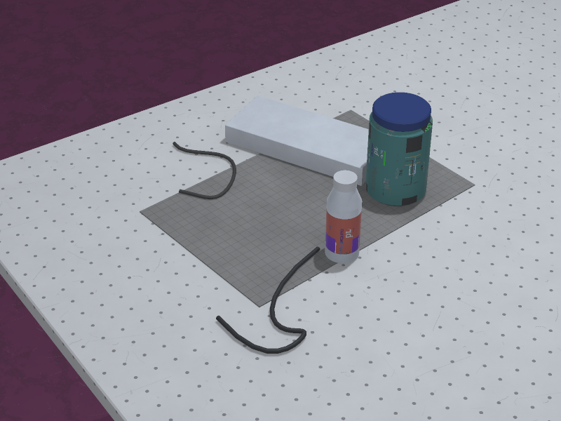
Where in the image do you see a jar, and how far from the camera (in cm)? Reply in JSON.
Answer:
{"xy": [398, 149], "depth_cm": 163.0}

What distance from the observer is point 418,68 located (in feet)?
6.54

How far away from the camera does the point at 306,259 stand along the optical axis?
62.81 inches

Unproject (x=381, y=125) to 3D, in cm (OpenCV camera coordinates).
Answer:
(13.4, -11.3, 162.6)

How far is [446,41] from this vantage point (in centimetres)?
206.2

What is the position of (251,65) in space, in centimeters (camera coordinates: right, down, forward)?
(-8.9, -44.4, 375.3)

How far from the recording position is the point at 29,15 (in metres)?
4.00

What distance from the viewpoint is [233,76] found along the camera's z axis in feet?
12.14

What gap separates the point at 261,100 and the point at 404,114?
302 mm

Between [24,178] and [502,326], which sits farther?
[24,178]

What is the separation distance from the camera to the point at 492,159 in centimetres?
178.8

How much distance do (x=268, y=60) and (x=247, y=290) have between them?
2.29m

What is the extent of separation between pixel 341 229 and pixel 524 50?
64.9 centimetres

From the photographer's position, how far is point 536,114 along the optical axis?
188.4cm

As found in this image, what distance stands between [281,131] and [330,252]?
0.865 ft

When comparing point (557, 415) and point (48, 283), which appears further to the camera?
point (48, 283)

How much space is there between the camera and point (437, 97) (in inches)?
75.65
